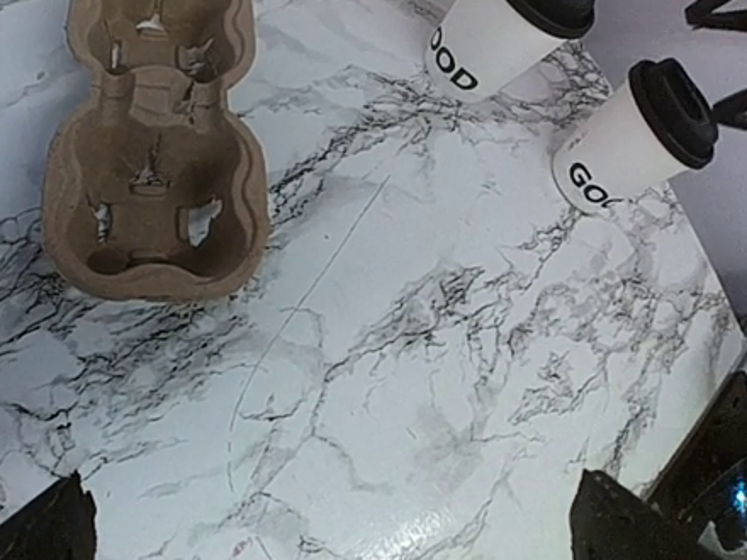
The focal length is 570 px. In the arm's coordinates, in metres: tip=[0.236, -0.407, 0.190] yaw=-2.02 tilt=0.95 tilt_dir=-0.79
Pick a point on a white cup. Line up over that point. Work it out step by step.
White cup: pixel (525, 2)
Where the gripper would land: (172, 485)
Offset right in the picture ≈ 0.167 m
Offset up in the picture ≈ 0.265 m
Picture right, in the arm's axes = (cos(yaw), sin(yaw)) = (cos(-2.02), sin(-2.02)) = (-0.434, -0.901)
Picture up, in the arm's axes = (-sin(yaw), cos(yaw)) = (0.901, -0.434)
Move = offset right * picture right + offset up * picture up = 0.167 * (-0.434, -0.901) + 0.265 * (0.901, -0.434) = (0.166, -0.265) m
Target = tip + move = (0.236, -0.407) + (0.166, -0.265) = (0.402, -0.672) m
Distance to move = sqrt(0.166^2 + (-0.265)^2) = 0.313 m
Already lined up (within 0.02 m)? 0.313 >= 0.02, so no
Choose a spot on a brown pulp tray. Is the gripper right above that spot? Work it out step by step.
Brown pulp tray: pixel (155, 163)
Where the gripper would land: (172, 485)
Offset right in the picture ≈ -0.023 m
Offset up in the picture ≈ 0.160 m
Picture right, in the arm's axes = (cos(yaw), sin(yaw)) = (cos(-2.02), sin(-2.02)) = (-0.434, -0.901)
Picture up, in the arm's axes = (-sin(yaw), cos(yaw)) = (0.901, -0.434)
Move = offset right * picture right + offset up * picture up = -0.023 * (-0.434, -0.901) + 0.160 * (0.901, -0.434) = (0.154, -0.049) m
Target = tip + move = (0.236, -0.407) + (0.154, -0.049) = (0.390, -0.456) m
Distance to move = sqrt(0.154^2 + (-0.049)^2) = 0.162 m
Lined up (within 0.02 m)? 0.162 >= 0.02, so no
